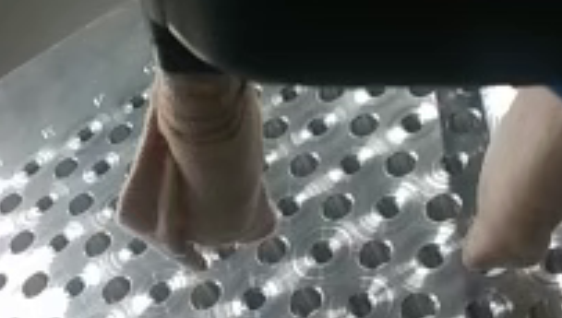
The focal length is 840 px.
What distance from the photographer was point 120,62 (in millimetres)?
300

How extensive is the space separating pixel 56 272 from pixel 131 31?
4.14 inches

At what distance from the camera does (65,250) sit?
9.65 inches

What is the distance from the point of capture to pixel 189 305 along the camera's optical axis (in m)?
0.213

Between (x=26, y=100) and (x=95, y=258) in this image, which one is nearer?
(x=95, y=258)

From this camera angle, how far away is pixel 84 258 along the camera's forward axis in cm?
24.0

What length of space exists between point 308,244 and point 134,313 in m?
0.049

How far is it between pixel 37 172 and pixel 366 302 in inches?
5.18

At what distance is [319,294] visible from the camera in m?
0.199

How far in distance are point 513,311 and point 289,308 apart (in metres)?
0.053

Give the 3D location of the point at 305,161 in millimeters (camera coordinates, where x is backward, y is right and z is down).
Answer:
(-231, 7, 1)

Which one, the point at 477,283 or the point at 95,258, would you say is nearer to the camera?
the point at 477,283

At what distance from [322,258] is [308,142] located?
42mm

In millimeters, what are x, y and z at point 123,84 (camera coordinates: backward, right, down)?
(-291, -54, -25)

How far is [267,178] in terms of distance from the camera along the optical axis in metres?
0.236

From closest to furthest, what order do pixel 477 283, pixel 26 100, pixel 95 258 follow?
pixel 477 283
pixel 95 258
pixel 26 100

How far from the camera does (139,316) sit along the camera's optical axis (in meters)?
0.217

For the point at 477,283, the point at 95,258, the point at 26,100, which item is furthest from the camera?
the point at 26,100

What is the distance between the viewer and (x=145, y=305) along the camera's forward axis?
21.9cm

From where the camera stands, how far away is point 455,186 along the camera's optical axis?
204 millimetres

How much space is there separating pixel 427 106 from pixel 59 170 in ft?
0.394

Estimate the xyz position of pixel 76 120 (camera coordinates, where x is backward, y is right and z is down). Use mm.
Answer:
(-287, -69, -13)
